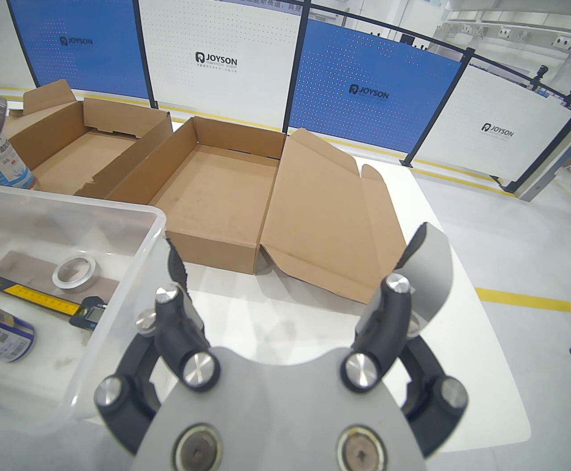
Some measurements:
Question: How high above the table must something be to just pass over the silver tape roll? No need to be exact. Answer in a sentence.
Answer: It reaches 19 mm.

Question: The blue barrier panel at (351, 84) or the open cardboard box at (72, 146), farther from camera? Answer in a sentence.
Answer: The blue barrier panel is further away.

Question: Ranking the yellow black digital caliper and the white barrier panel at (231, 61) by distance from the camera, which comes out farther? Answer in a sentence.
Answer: That would be the white barrier panel.

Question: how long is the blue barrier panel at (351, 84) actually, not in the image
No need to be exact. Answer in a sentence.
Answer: It comes to about 1379 mm.

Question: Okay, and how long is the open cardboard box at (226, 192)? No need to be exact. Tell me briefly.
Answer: Around 483 mm, longest side.

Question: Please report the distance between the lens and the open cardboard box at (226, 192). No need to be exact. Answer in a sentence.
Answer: I'd estimate 411 mm.

